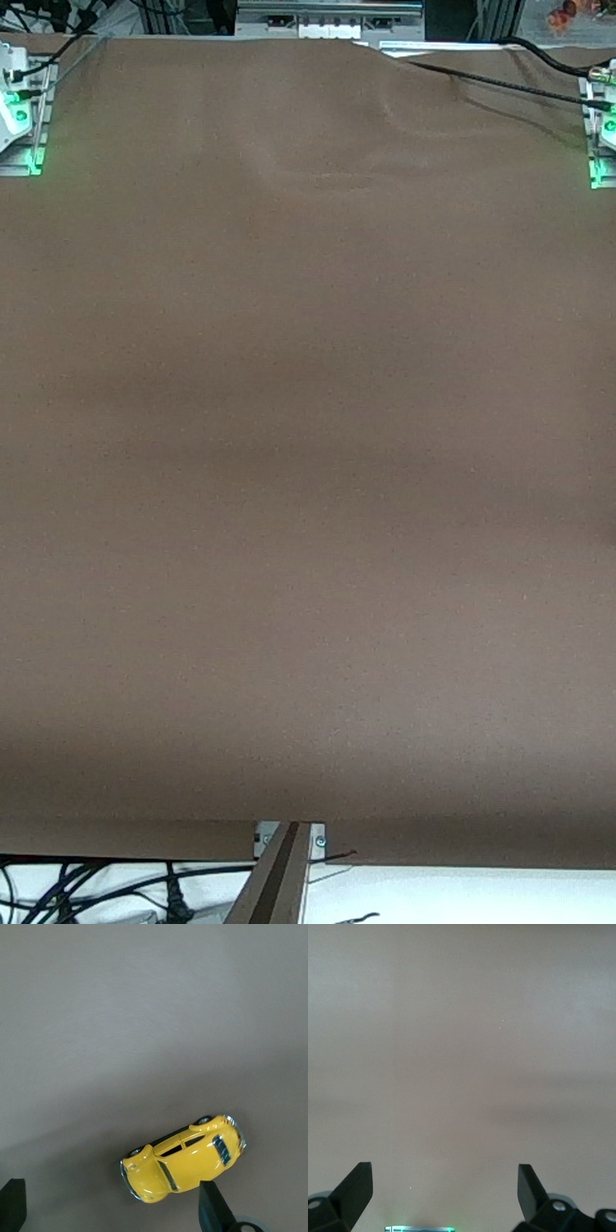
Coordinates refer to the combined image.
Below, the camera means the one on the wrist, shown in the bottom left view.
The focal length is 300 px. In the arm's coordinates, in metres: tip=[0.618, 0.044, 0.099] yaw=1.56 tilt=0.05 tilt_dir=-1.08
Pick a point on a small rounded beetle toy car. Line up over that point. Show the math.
Small rounded beetle toy car: at (183, 1157)
Where the gripper would land: (126, 1128)
Offset right in the image ≈ 0.049 m
Offset up in the image ≈ -0.014 m
Image right, in the arm's axes = (cos(yaw), sin(yaw)) = (cos(1.56), sin(1.56)) = (0.011, 1.000)
Image up, in the arm's axes = (-sin(yaw), cos(yaw)) = (-1.000, 0.011)
Move = offset right * image right + offset up * image up = 0.049 * (0.011, 1.000) + (-0.014) * (-1.000, 0.011) = (0.015, 0.049) m
Target = tip + move = (0.618, 0.044) + (0.015, 0.049) = (0.633, 0.093) m
Length of the move = sqrt(0.015^2 + 0.049^2) = 0.051 m
Lined up before moving (within 0.02 m)? 0.051 >= 0.02, so no
